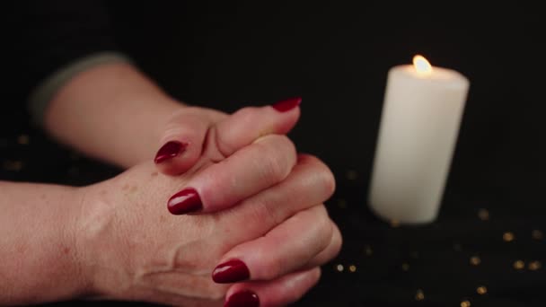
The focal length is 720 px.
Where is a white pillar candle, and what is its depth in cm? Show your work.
Location: (416, 140)
Edges: (400, 221), (432, 66)
Span in the image = √((432 - 400)² + (221 - 66)²) = 158 px
Physical span ≈ 11.5 cm
Distance = focal length × physical span / span in the image = 720 × 11.5 / 158 = 52.4 cm
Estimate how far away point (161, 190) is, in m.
0.411
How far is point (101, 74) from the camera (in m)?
0.598
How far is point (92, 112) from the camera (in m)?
0.580
